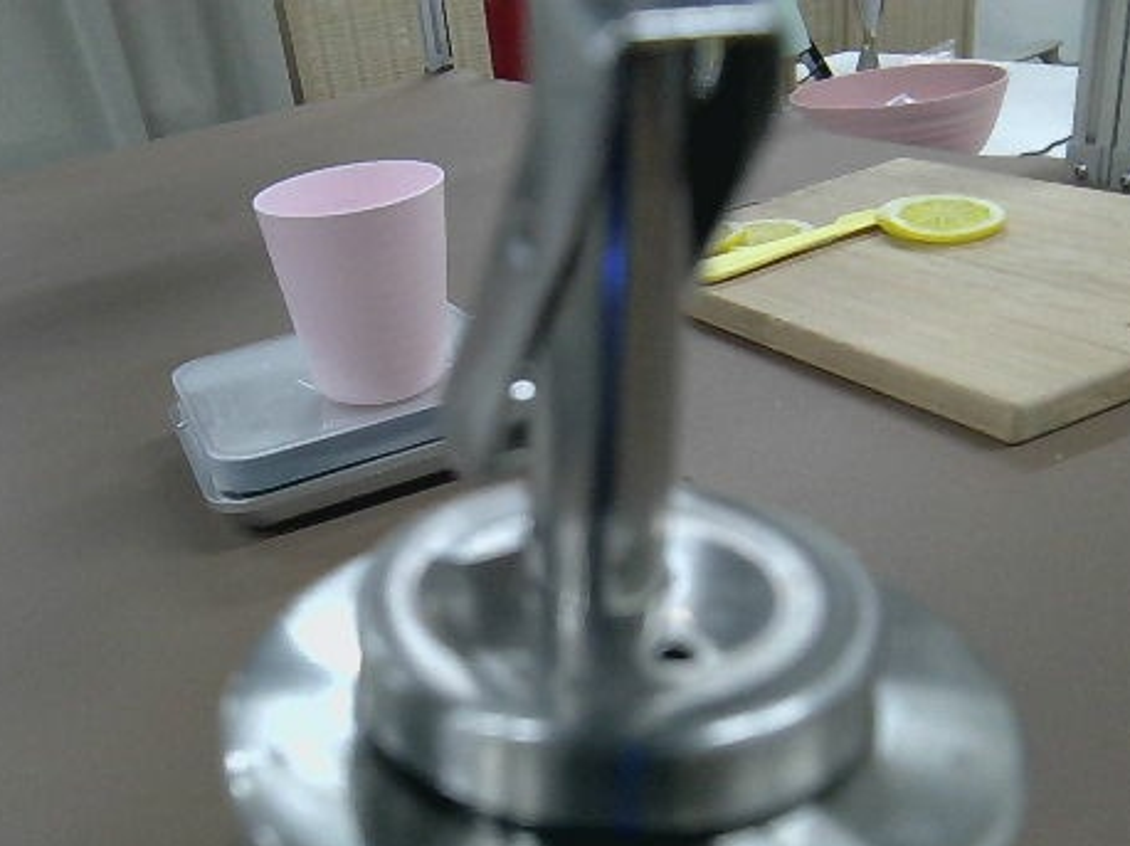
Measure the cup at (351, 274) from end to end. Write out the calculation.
Physical size ~ 10.4 cm
Edge pixels: (346, 164), (357, 403)
Apparent size = sqrt((357 - 346)**2 + (403 - 164)**2) = 239 px
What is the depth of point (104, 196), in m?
1.229
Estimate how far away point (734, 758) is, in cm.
15.6
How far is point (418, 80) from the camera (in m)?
1.596
